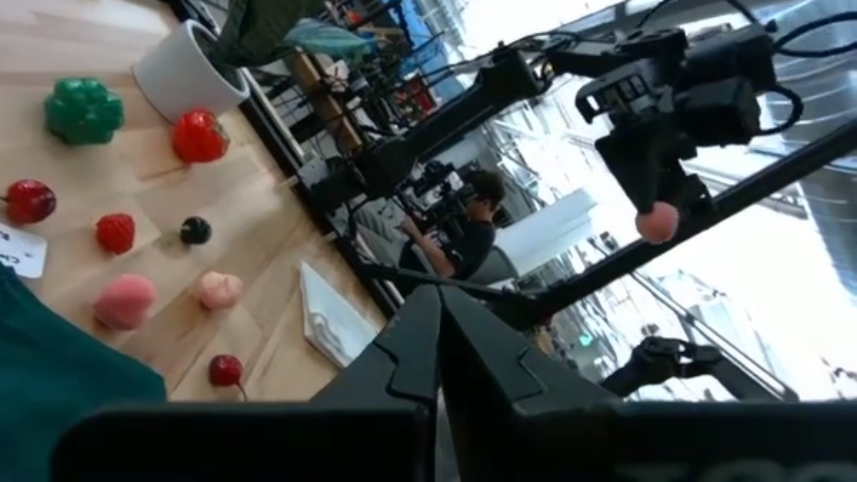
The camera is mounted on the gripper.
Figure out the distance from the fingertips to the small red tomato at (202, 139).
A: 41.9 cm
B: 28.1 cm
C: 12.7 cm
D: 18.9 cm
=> A
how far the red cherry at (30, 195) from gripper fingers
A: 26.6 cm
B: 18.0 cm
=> A
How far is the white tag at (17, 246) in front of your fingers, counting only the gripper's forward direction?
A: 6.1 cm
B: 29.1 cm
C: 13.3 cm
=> C
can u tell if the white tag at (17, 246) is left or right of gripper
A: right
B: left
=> B
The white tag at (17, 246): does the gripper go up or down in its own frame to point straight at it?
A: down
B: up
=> A
